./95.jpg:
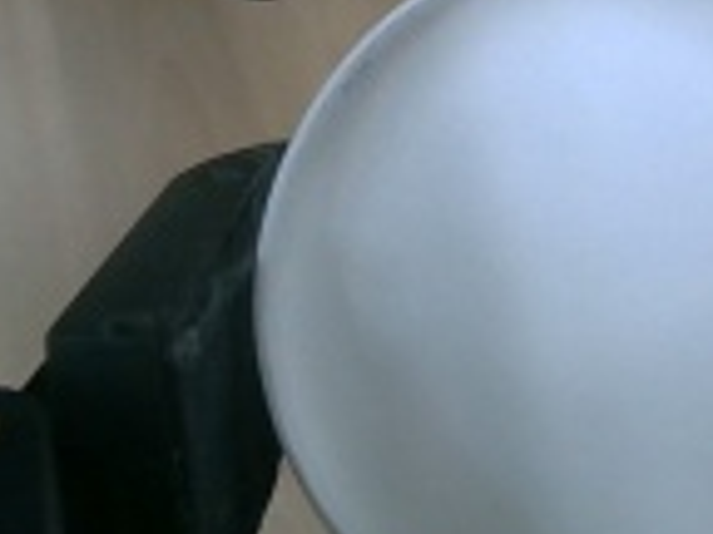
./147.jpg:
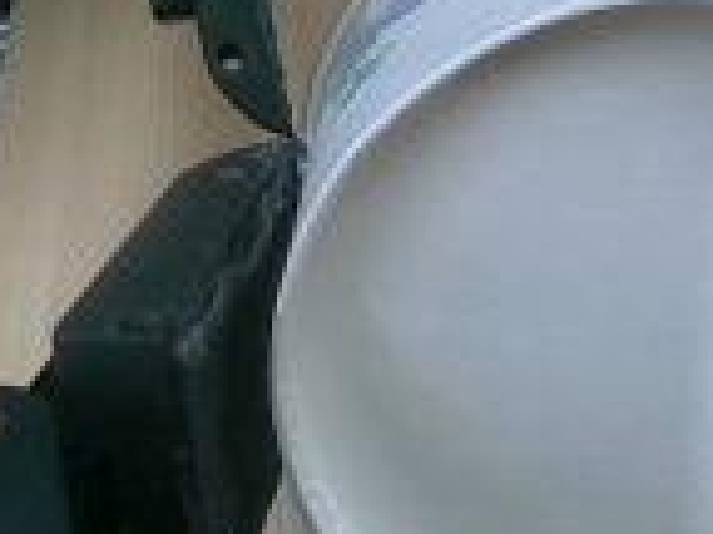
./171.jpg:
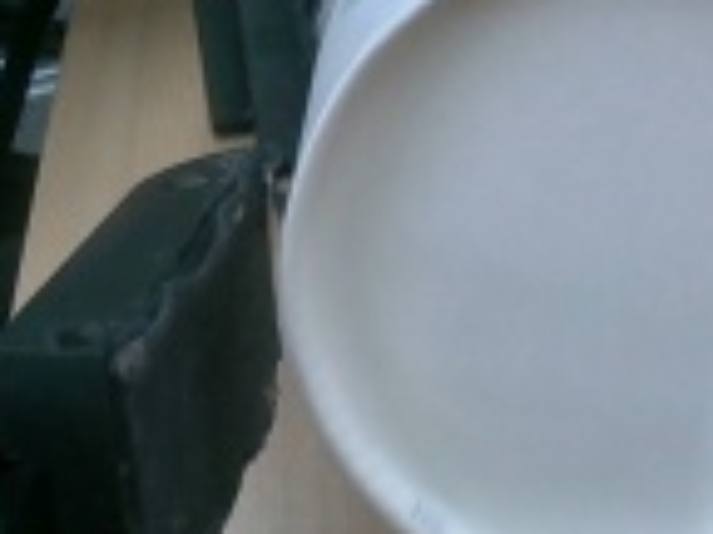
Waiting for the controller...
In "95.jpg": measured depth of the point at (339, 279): 8.3 cm
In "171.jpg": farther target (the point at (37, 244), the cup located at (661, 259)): The point at (37, 244)
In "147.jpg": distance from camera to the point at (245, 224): 8.5 cm
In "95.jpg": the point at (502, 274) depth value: 8.1 cm
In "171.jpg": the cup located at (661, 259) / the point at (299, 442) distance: 19.1 cm
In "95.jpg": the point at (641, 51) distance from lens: 7.8 cm
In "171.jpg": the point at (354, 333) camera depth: 7.3 cm
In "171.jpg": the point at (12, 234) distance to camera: 38.6 cm
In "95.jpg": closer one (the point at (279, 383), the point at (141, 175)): The point at (279, 383)
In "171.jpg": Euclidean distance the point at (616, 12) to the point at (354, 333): 2.7 cm
